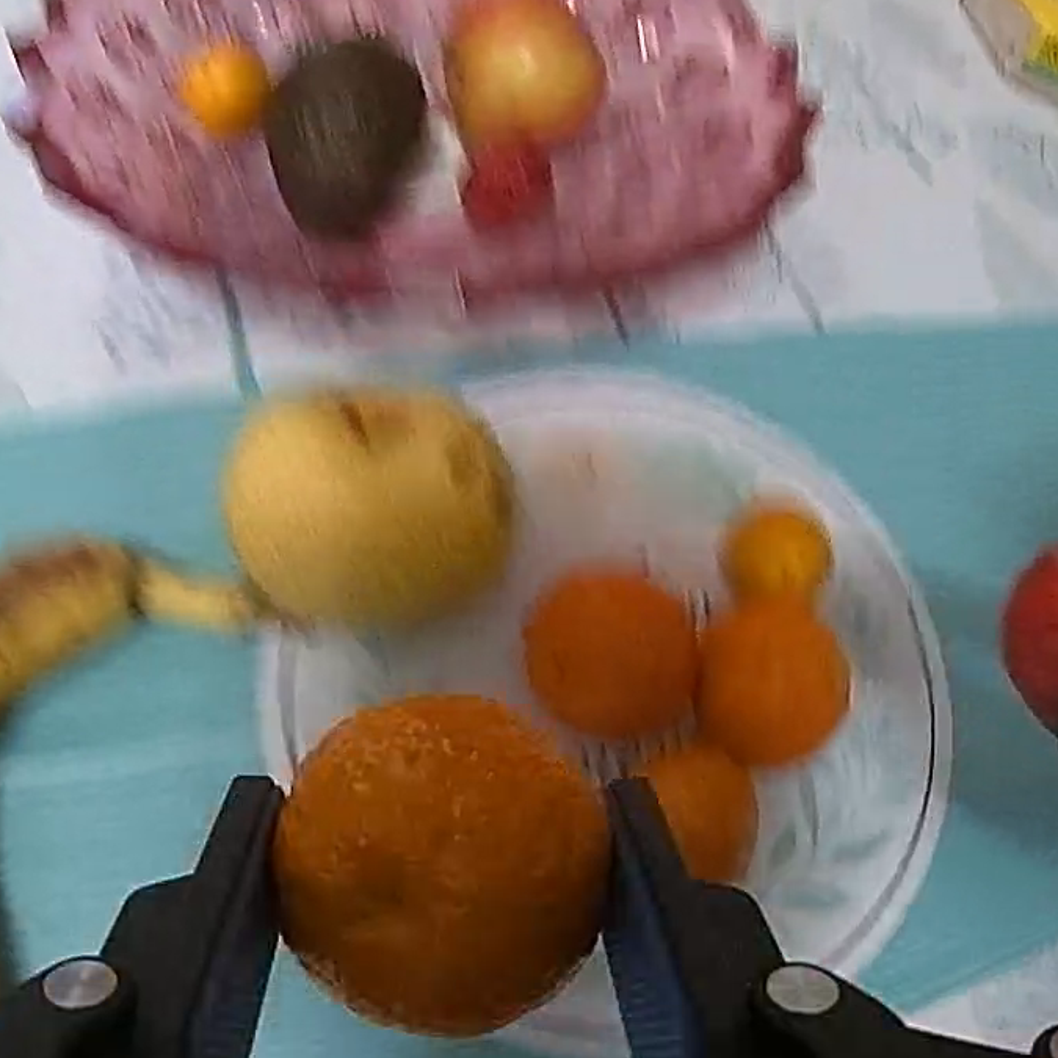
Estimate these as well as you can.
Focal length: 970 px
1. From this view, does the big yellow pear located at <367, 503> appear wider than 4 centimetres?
yep
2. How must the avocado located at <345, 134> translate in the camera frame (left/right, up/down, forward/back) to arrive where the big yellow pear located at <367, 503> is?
right 1.3 centimetres, then down 12.7 centimetres, then back 7.6 centimetres
